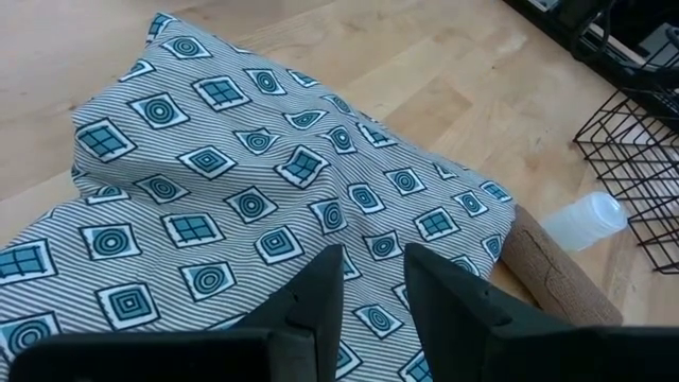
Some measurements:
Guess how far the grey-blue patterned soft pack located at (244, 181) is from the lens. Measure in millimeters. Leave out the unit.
154
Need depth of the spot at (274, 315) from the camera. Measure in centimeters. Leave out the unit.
6.1
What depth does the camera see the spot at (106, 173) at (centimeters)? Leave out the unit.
15.4
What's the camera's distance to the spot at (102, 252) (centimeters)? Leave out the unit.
13.5
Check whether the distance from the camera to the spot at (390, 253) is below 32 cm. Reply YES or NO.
YES
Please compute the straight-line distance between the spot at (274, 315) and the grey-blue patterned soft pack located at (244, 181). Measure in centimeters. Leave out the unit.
10.2
